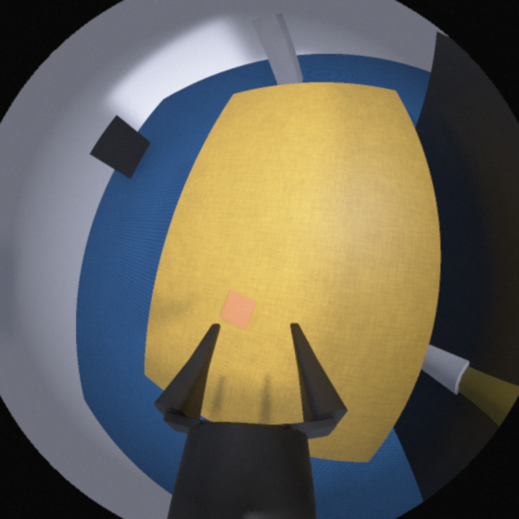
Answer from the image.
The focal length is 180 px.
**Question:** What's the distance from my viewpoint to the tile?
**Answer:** 34 centimetres.

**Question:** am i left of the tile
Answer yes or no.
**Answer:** No.

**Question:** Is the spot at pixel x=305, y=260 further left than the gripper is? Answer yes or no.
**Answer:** No.

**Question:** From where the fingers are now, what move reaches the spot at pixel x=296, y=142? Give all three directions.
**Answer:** 9 centimetres to the right, 26 centimetres up, 33 centimetres forward.

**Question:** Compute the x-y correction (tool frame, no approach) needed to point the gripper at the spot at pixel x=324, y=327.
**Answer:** 11 centimetres to the right, 10 centimetres down.

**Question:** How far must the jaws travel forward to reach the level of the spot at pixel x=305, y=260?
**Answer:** 18 centimetres.

